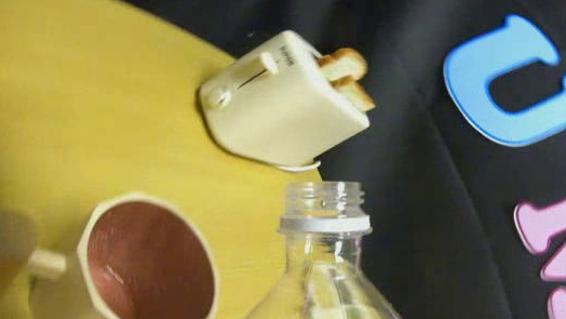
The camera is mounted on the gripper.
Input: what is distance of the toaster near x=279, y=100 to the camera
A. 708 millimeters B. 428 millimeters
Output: B. 428 millimeters
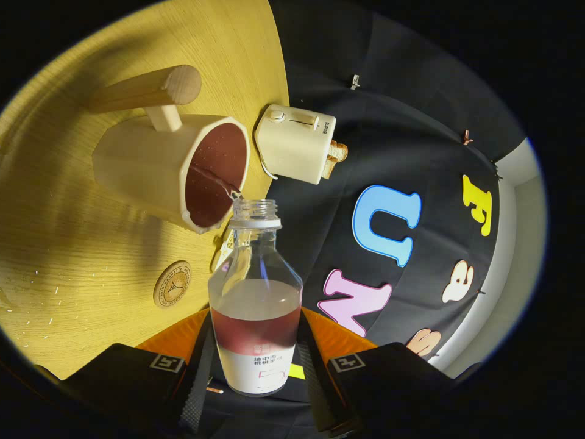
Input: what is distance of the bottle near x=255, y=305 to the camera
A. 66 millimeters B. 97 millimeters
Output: B. 97 millimeters
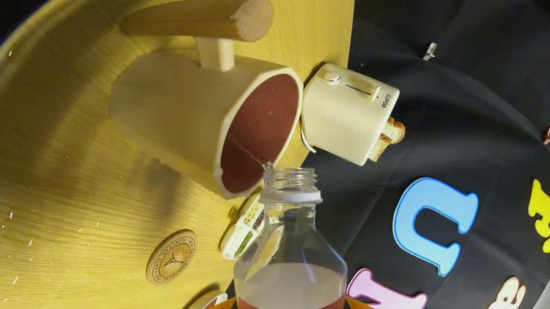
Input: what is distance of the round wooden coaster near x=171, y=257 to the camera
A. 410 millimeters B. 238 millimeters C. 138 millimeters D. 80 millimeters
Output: B. 238 millimeters
